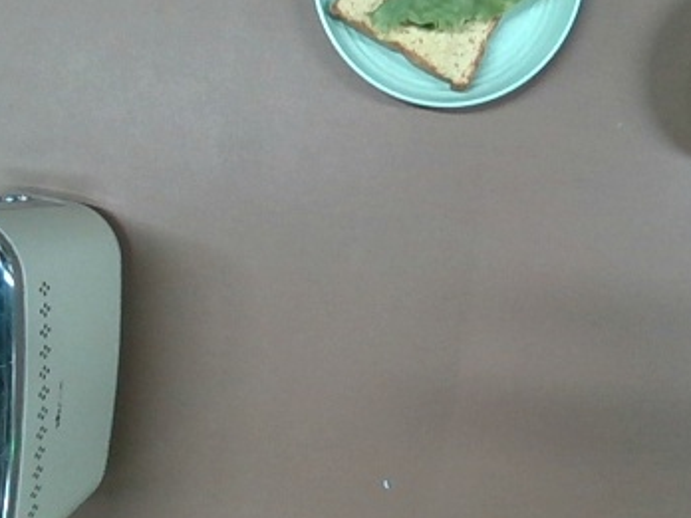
The depth at the surface at column 427, row 128 is 59 cm.
The depth of the surface at column 620, row 247 is 59 cm.
The range from the camera to the surface at column 410, row 185 is 60 cm.
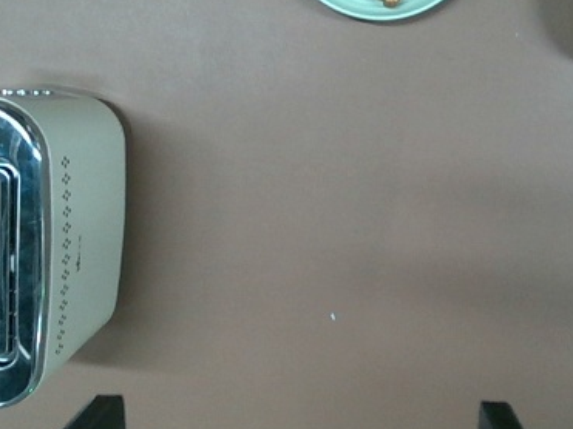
The depth at the surface at column 442, row 371 is 63 cm.
The depth of the surface at column 162, row 269 is 64 cm.
The range from the camera to the surface at column 408, row 116 is 59 cm.
